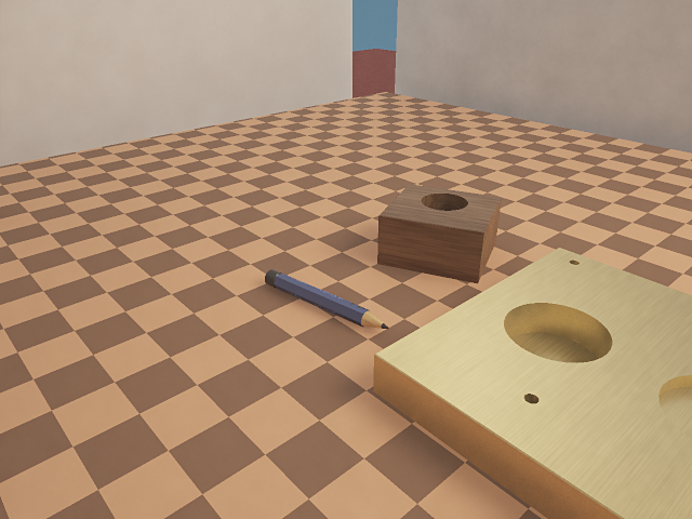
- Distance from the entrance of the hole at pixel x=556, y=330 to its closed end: 2 cm
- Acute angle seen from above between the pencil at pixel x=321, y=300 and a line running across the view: 39°
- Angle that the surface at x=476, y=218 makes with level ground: 0°
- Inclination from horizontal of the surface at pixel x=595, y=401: 0°
